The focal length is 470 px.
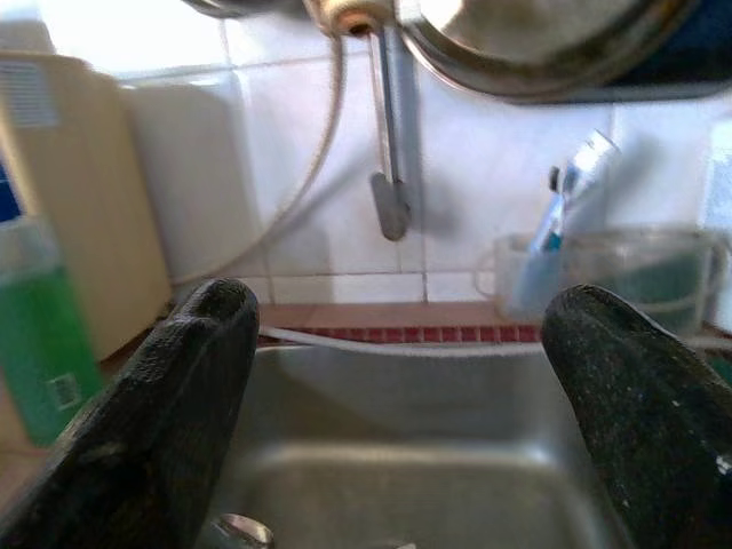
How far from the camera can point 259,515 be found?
44.8 centimetres

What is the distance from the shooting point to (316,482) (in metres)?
0.484

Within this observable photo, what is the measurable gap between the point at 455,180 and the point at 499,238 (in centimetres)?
7.6

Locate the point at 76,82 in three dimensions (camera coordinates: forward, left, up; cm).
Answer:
(41.3, 26.4, 17.0)

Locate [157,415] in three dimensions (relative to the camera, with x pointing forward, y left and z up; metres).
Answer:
(0.060, 0.028, -0.019)

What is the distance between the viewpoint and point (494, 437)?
0.474m

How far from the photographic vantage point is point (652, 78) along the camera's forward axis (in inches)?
15.67

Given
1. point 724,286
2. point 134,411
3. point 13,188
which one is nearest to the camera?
point 134,411

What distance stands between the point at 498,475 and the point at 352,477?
0.150 metres

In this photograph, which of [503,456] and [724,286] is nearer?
[724,286]

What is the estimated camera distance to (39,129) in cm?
36.9

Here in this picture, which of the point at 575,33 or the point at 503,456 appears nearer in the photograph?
the point at 575,33

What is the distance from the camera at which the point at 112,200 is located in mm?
446

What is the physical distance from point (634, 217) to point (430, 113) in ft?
0.767

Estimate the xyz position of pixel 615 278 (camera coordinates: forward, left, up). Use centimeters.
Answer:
(38.6, -20.9, -0.6)

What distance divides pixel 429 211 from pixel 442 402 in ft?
0.658

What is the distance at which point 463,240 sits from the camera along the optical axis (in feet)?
1.648

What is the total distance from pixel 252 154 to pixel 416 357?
0.278m

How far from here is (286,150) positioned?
1.625 feet

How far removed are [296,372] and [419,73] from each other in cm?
32.7

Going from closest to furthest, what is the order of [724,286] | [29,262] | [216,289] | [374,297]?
[216,289] < [29,262] < [724,286] < [374,297]

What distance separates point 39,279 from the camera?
31.6 cm
